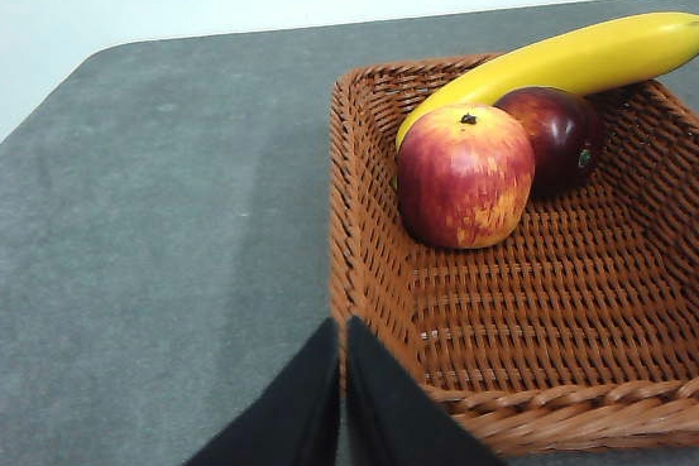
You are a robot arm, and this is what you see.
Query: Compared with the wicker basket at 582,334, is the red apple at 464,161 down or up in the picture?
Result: up
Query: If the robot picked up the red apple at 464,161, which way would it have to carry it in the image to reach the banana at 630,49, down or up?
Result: up
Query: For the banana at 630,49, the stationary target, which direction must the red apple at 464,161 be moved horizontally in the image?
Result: right
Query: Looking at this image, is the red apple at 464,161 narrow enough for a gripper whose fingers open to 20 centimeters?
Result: yes
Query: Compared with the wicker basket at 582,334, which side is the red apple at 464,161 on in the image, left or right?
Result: left
